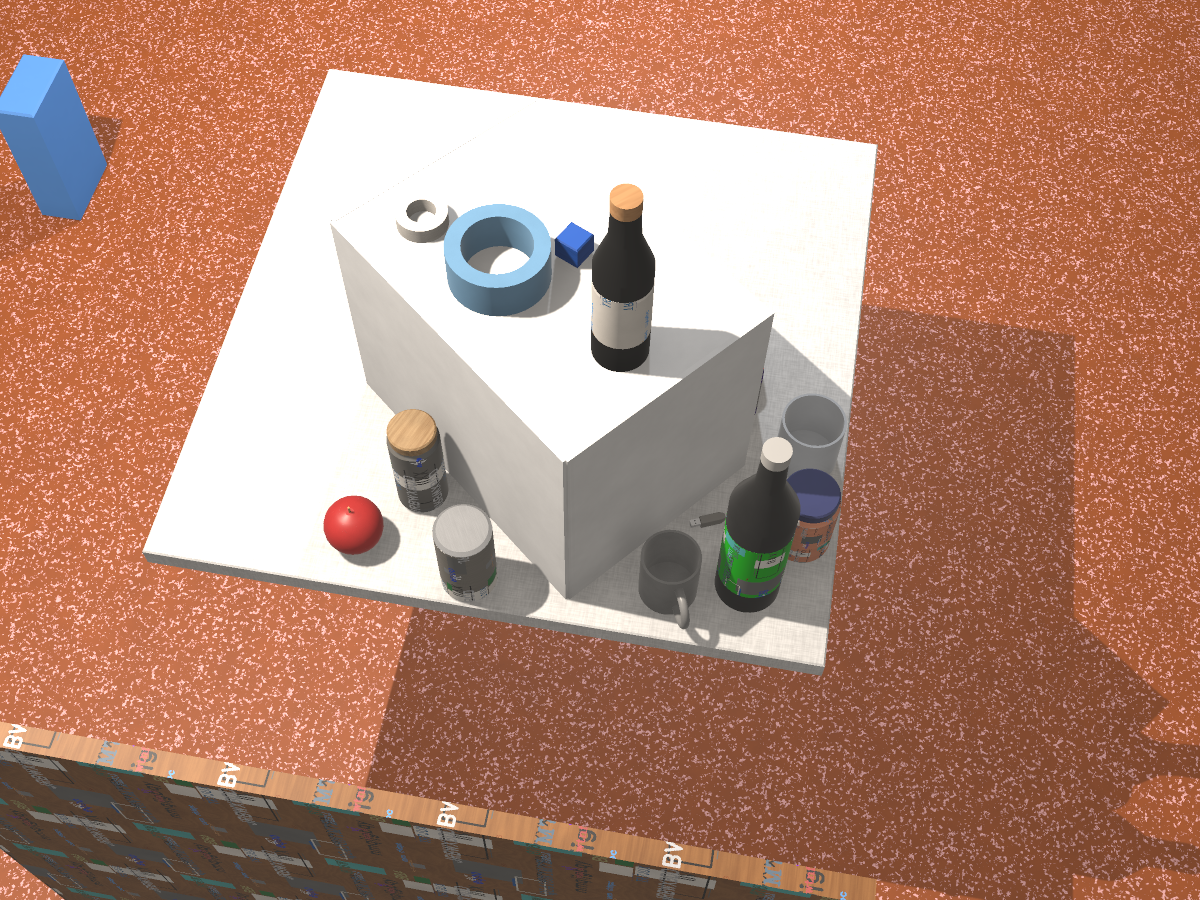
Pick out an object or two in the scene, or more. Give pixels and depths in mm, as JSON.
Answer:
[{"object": "mug", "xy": [670, 565], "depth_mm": 1664}]

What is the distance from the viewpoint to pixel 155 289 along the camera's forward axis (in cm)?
273.6

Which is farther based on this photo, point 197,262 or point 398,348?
point 197,262

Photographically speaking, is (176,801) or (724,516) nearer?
(176,801)

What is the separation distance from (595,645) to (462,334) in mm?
1021

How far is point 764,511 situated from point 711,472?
0.223 meters

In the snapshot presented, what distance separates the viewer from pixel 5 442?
100.56 inches

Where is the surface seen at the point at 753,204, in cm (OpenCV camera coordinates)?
(21.2, -33.9, 195.8)

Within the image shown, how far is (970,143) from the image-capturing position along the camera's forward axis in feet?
9.708

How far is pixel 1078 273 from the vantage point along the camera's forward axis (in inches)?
109.61

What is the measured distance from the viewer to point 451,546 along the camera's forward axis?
1541mm

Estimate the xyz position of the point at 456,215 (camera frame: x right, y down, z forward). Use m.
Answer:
(-0.156, -0.254, 1.537)

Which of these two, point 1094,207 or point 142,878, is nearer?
point 142,878

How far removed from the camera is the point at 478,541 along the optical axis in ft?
5.069

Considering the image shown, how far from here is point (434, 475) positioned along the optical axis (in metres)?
1.637

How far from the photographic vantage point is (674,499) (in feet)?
5.425

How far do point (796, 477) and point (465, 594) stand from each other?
15.74 inches

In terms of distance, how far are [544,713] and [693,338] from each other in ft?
3.351
